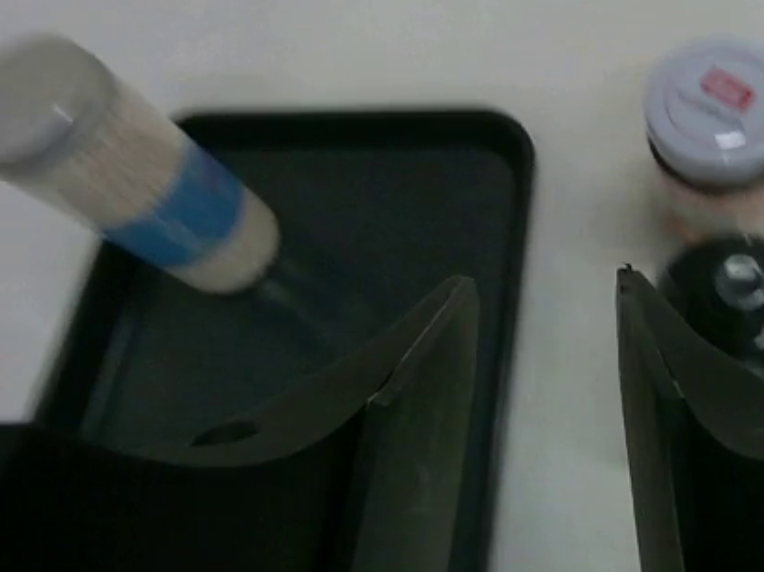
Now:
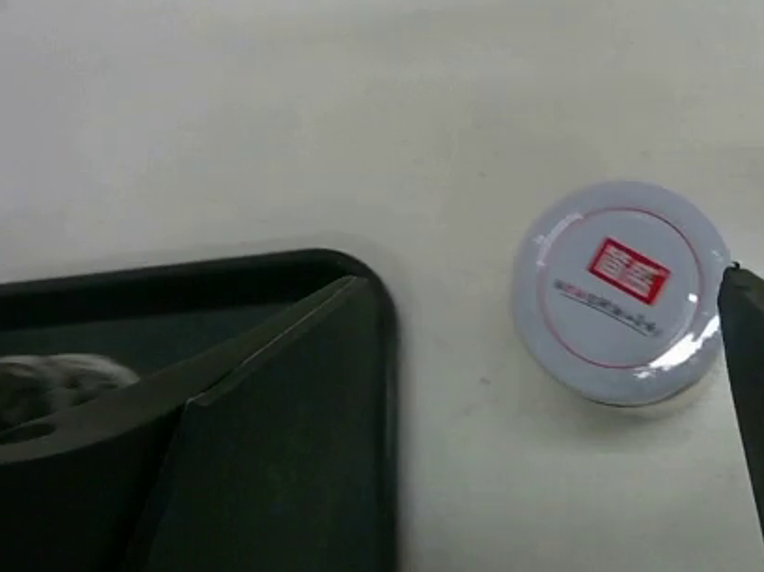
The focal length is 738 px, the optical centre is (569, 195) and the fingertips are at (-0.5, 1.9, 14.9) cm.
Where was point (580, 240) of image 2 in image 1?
[696, 67]
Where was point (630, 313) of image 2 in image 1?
[726, 112]
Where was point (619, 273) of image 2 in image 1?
[721, 87]
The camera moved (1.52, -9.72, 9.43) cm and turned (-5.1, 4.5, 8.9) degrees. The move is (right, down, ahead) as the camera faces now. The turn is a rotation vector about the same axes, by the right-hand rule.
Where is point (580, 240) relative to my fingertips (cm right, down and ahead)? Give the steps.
In image 1: (696, 67)
Lens distortion: small
With the camera's turn undone = (696, 67) rotated by (5.1, -4.5, -8.9) degrees = (613, -14)
Parallax in y = -14 - 240 = -254 px
Pixels from centre = -14 - 195 = -209 px
Depth = (focal length · move down - pixels from centre · move ahead) / parallax = (738 · (-9.72) - (-209) · 9.43) / (-254) = (-7173.36 - (-1970.87)) / (-254) = -5202.49 / (-254) = 20.5 cm
Right of the camera = (x - centre x) · depth / focal length = (580 - 569) · 20.5 / 738 = 0.3 cm
Down from the camera = (y - centre y) · depth / focal length = (240 - 195) · 20.5 / 738 = 1.2 cm
From the fingertips = (right, down, depth) - fingertips = (0.3, 1.2, 20.5) - (-0.5, 1.9, 14.9) = (0.8, -0.7, 5.6) cm
If I closed now, would that point be between the fingertips? no
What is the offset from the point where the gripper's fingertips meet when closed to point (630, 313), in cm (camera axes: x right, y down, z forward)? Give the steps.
In image 1: (726, 112)
Lens distortion: small
With the camera's turn undone = (726, 112) rotated by (5.1, -4.5, -8.9) degrees = (649, 27)
Parallax in y = 27 - 313 = -286 px
Pixels from centre = 27 - 195 = -168 px
Depth = (focal length · move down - pixels from centre · move ahead) / parallax = (738 · (-9.72) - (-168) · 9.43) / (-286) = (-7173.36 - (-1584.24)) / (-286) = -5589.12 / (-286) = 19.5 cm
Right of the camera = (x - centre x) · depth / focal length = (630 - 569) · 19.5 / 738 = 1.6 cm
Down from the camera = (y - centre y) · depth / focal length = (313 - 195) · 19.5 / 738 = 3.1 cm
From the fingertips = (right, down, depth) - fingertips = (1.6, 3.1, 19.5) - (-0.5, 1.9, 14.9) = (2.1, 1.2, 4.6) cm
If I closed now, would that point be between the fingertips? no
